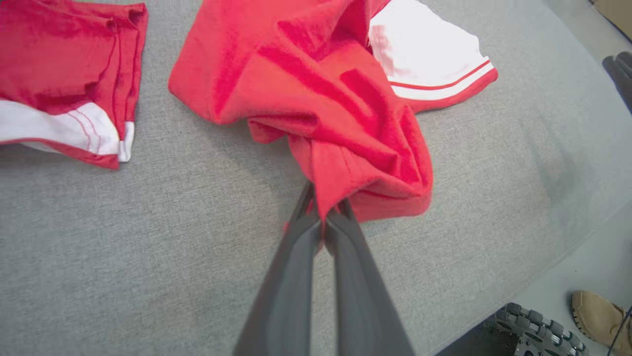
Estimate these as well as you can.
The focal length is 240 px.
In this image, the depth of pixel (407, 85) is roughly 220 mm.
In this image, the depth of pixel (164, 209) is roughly 165 mm.
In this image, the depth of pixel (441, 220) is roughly 220 mm.
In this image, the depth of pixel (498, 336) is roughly 428 mm.
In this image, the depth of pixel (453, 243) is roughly 219 mm.
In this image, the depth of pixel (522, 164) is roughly 269 mm.
